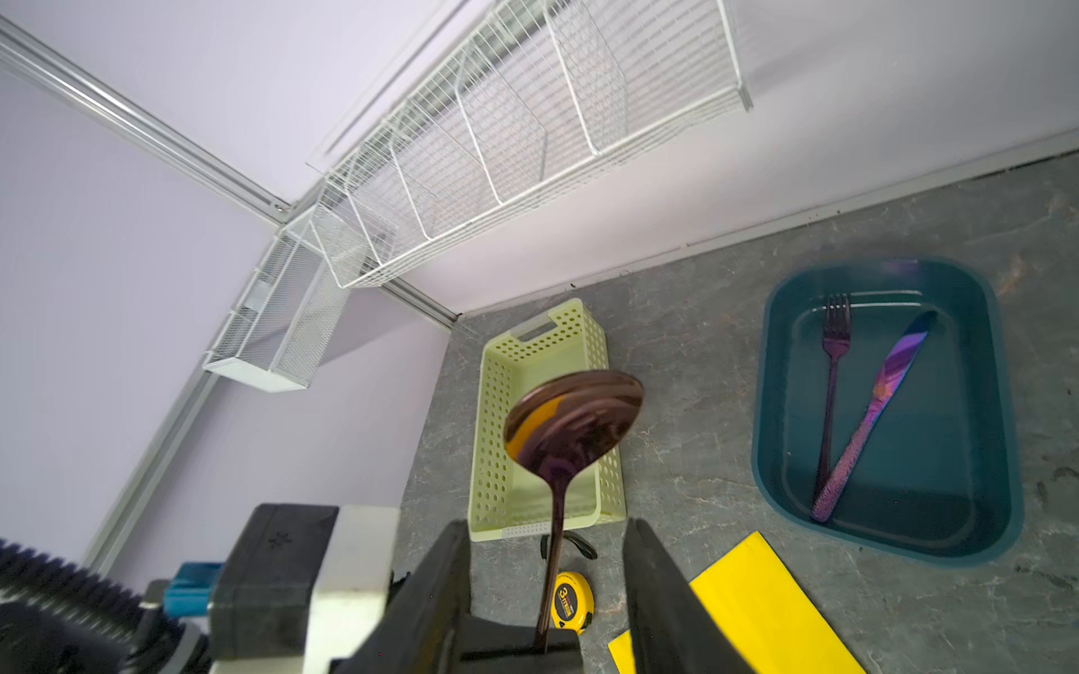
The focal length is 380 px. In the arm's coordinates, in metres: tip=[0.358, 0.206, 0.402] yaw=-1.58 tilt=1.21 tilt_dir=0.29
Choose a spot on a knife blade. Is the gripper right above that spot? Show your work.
Knife blade: at (905, 352)
Spot straight below the gripper: (804, 596)
Offset right in the picture: about 0.154 m
Offset up in the picture: about 0.181 m
Picture right, in the arm's axes = (cos(yaw), sin(yaw)) = (cos(-1.58), sin(-1.58)) = (-0.009, -1.000)
Picture up, in the arm's axes = (-sin(yaw), cos(yaw)) = (1.000, -0.009)
Move = offset right * picture right + offset up * picture up = 0.154 * (-0.009, -1.000) + 0.181 * (1.000, -0.009) = (0.180, -0.156) m
New position = tip + move = (0.358, 0.206) + (0.180, -0.156) = (0.538, 0.050) m
Length of the move = sqrt(0.180^2 + (-0.156)^2) = 0.238 m
Lined up (within 0.02 m)? 0.238 >= 0.02, so no
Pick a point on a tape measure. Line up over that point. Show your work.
Tape measure: at (575, 605)
Spot straight below the gripper: (804, 596)
Offset right in the picture: about -0.233 m
Offset up in the picture: about -0.001 m
Picture right, in the arm's axes = (cos(yaw), sin(yaw)) = (cos(-1.58), sin(-1.58)) = (-0.009, -1.000)
Picture up, in the arm's axes = (-sin(yaw), cos(yaw)) = (1.000, -0.009)
Move = offset right * picture right + offset up * picture up = -0.233 * (-0.009, -1.000) + (-0.001) * (1.000, -0.009) = (0.001, 0.233) m
New position = tip + move = (0.358, 0.206) + (0.001, 0.233) = (0.359, 0.439) m
Length of the move = sqrt(0.001^2 + 0.233^2) = 0.233 m
Lined up before moving (within 0.02 m)? 0.233 >= 0.02, so no
